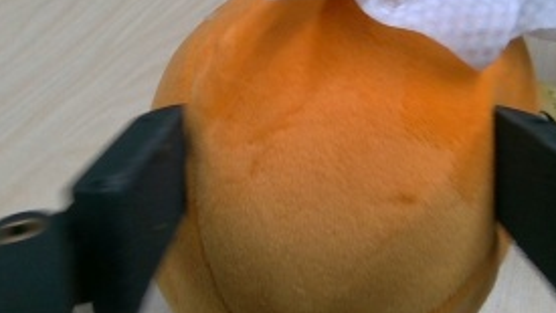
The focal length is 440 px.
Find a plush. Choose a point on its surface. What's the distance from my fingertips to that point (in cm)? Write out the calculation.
Where the fingertips would meet: at (334, 132), depth ≈ 11.4 cm
Plush: at (340, 245), depth ≈ 7.9 cm
Ahead = object depth - fingertip depth = 7.9 - 11.4 = -3.5 cm
Right of the fingertips ≈ -0.2 cm
Down from the fingertips ≈ 1.8 cm
Distance = sqrt(ahead^2 + right^2 + down^2) = sqrt((-3.5)^2 + (-0.2)^2 + 1.8^2) = 3.9 cm
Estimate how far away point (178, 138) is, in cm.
8.7
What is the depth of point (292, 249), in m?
0.079
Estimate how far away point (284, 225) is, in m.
0.080
